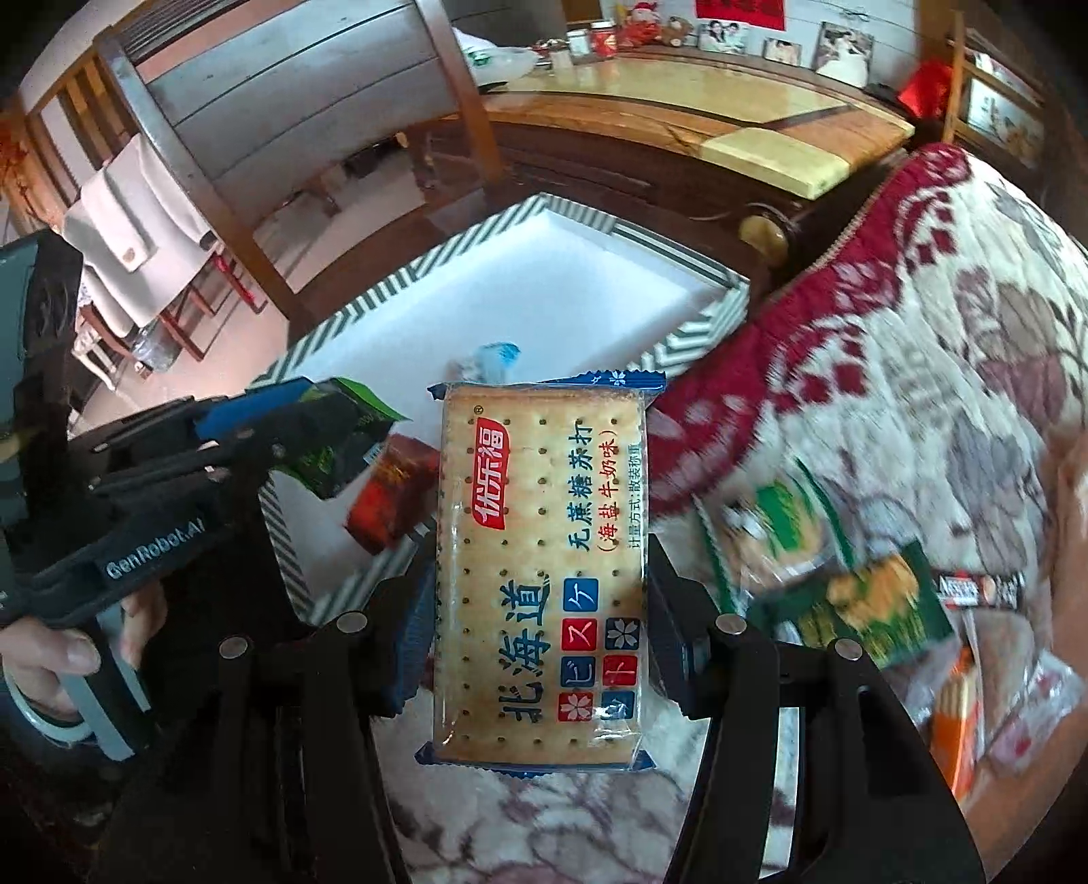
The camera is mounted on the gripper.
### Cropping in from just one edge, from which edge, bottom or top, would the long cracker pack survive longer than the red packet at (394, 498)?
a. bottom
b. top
b

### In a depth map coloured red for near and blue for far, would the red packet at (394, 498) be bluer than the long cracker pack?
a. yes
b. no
a

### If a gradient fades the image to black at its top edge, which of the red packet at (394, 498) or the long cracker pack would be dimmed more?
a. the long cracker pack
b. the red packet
b

